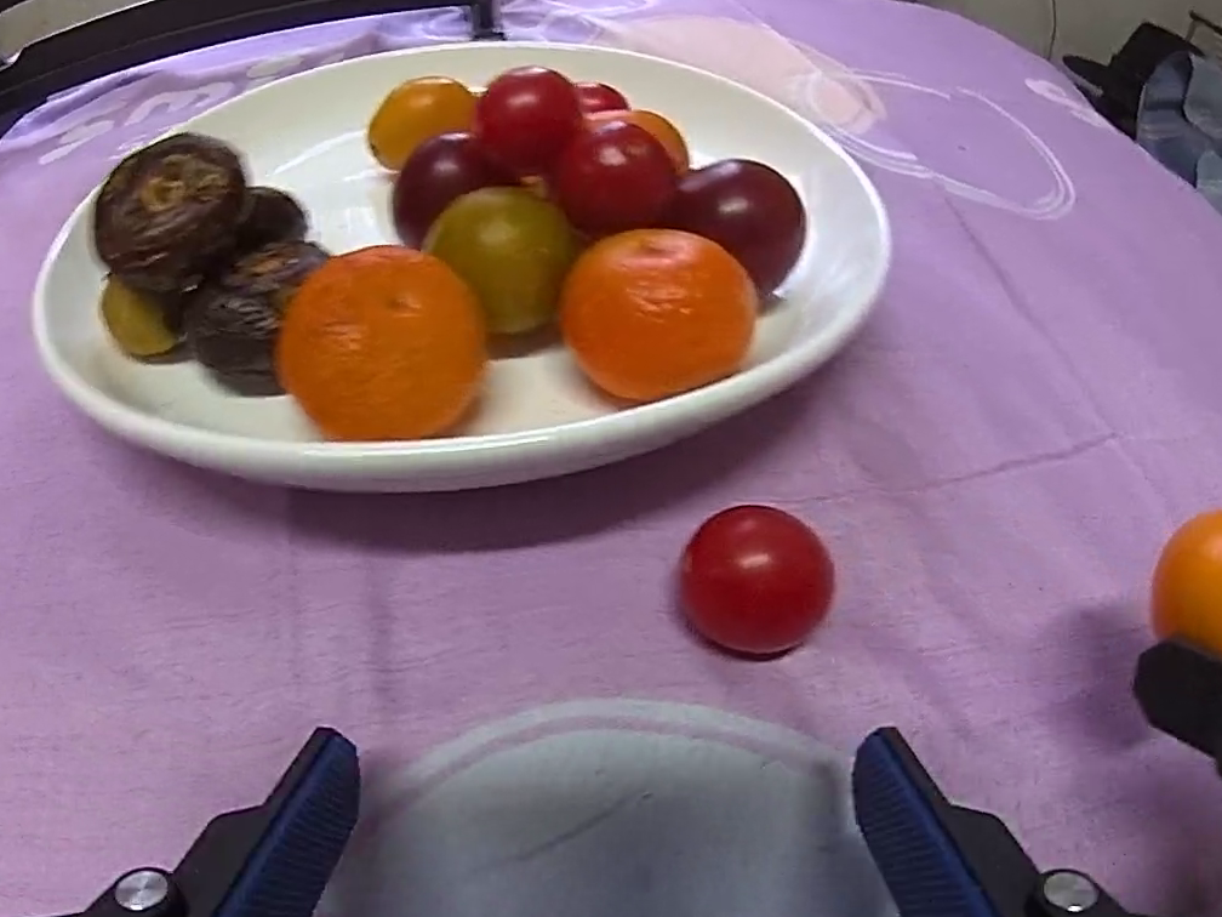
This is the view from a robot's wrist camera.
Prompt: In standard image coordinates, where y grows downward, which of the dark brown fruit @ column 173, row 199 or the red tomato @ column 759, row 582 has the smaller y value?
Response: The dark brown fruit

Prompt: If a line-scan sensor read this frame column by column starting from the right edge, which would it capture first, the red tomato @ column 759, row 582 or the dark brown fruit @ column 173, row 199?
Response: The red tomato

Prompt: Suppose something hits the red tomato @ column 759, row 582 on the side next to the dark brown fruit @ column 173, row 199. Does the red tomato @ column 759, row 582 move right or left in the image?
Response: Right

